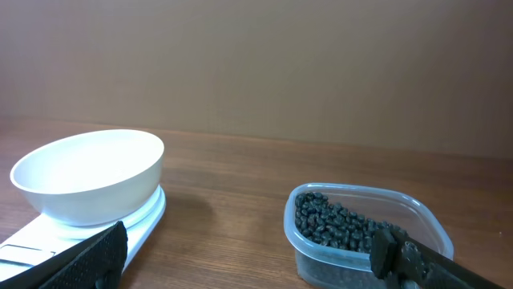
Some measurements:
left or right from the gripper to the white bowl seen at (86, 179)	left
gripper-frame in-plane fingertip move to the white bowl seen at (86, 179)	left 24.8cm; down 13.3cm
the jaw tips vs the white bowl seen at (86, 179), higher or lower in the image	lower
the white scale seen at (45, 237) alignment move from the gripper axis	left 24.9cm; down 15.7cm
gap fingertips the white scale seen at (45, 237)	33.5cm
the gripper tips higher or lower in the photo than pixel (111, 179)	lower
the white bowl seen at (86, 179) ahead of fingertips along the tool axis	25.0cm
